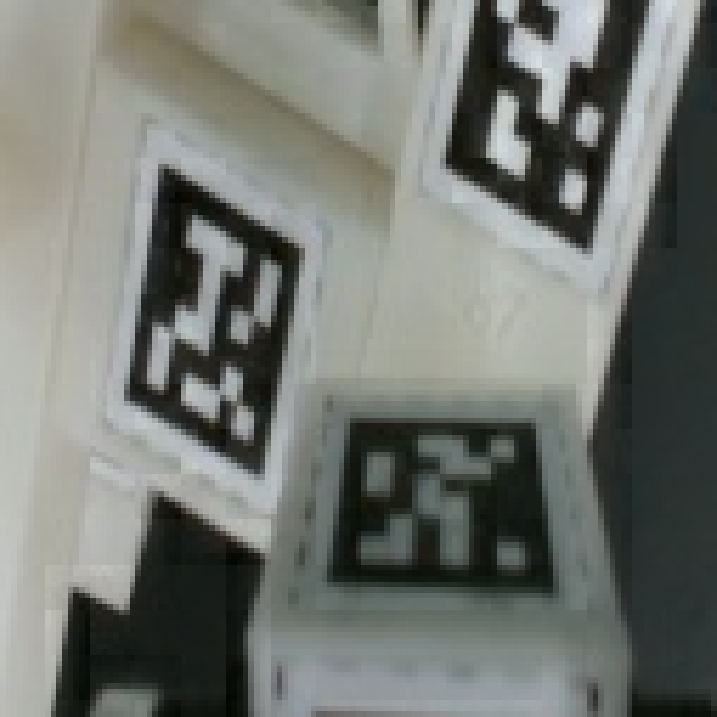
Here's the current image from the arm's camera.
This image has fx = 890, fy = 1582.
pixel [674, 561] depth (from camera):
23cm
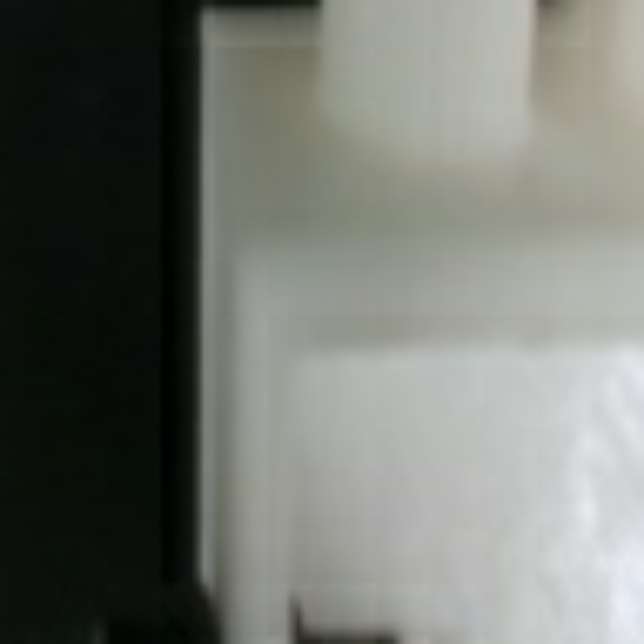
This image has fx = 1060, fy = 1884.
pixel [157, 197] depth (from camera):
10cm
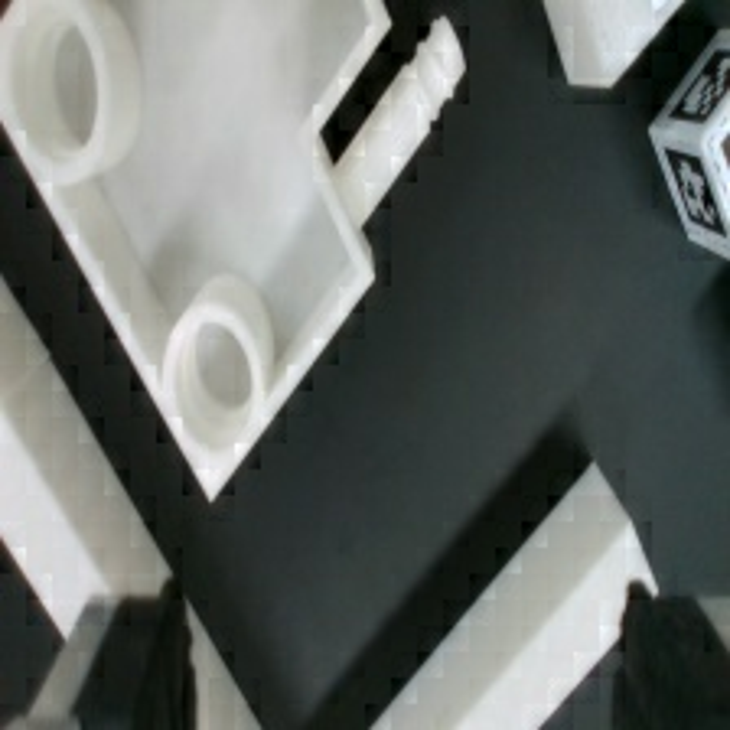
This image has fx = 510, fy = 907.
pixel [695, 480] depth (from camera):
21cm
